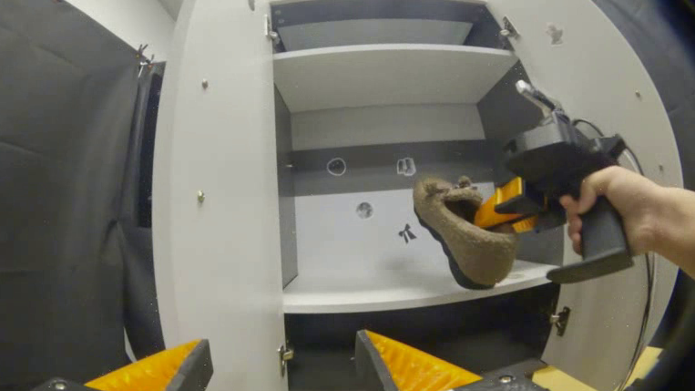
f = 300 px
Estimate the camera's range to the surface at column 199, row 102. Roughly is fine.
Depth: 0.18 metres.
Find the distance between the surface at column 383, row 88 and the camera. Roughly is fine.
About 0.64 metres from the camera.
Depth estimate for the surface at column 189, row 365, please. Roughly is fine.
I'd estimate 0.10 metres.
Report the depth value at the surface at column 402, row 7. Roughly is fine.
The camera is 0.52 metres from the surface at column 402, row 7.
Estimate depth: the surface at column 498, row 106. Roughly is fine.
Close to 0.62 metres.
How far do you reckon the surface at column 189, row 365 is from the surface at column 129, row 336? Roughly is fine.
1.00 metres or so.
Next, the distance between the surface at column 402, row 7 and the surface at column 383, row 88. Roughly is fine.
About 0.23 metres apart.
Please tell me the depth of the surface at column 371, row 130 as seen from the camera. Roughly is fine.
0.72 metres, roughly.
